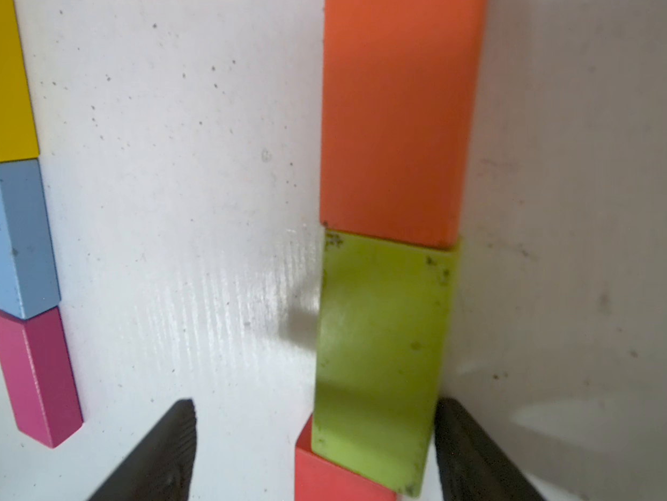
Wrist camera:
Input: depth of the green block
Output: 8.4 cm
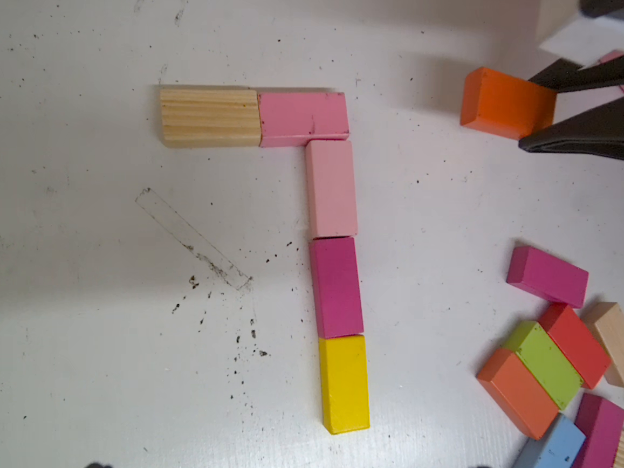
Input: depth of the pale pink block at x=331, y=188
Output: 23.9 cm
